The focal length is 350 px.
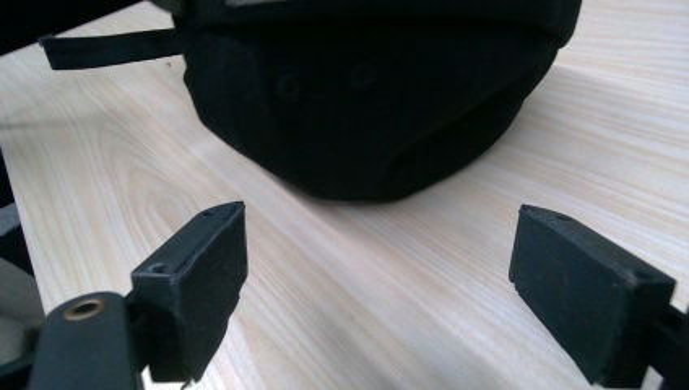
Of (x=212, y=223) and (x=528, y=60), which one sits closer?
(x=212, y=223)

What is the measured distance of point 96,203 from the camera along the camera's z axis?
8.67 inches

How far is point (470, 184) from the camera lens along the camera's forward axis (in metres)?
0.175

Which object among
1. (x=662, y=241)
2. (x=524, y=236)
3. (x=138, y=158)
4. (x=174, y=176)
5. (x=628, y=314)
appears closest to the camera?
(x=628, y=314)

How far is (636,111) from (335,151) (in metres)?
0.170

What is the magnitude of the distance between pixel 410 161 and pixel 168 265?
0.118 metres

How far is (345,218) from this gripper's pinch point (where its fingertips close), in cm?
6.3

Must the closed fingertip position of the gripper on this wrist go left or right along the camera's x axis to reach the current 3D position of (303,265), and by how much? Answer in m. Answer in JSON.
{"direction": "left", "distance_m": 0.027}

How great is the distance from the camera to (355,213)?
0.576 feet

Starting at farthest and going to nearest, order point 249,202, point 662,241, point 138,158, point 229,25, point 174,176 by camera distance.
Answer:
point 138,158
point 174,176
point 249,202
point 662,241
point 229,25

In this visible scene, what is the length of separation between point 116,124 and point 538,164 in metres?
0.310

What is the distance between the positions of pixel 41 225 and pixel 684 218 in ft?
1.095

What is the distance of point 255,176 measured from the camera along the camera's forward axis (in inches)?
8.23

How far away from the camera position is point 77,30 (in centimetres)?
51.7

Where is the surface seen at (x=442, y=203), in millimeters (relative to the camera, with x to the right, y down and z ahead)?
(48, 4, 170)

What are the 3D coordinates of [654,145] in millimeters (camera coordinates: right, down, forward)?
(152, -25, 171)

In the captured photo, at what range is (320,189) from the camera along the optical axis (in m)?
0.163

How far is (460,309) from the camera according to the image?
134 millimetres

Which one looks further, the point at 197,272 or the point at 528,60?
the point at 528,60

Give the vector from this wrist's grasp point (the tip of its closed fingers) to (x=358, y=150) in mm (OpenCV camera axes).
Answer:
(-3, -27, 33)

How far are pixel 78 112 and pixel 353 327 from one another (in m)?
0.328

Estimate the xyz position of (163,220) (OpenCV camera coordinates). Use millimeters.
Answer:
(-102, 14, 199)

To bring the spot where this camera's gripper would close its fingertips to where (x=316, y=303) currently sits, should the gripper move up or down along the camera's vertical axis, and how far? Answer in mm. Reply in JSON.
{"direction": "down", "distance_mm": 36}

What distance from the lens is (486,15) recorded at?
12.2cm

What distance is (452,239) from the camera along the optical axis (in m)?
0.156

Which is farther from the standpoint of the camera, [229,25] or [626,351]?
[229,25]
